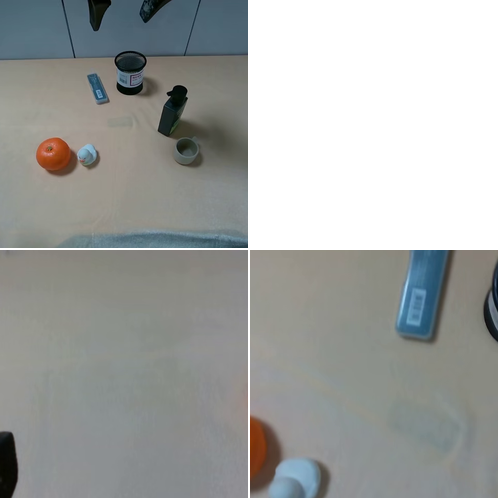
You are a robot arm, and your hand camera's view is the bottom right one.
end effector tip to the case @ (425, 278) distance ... 0.278 m
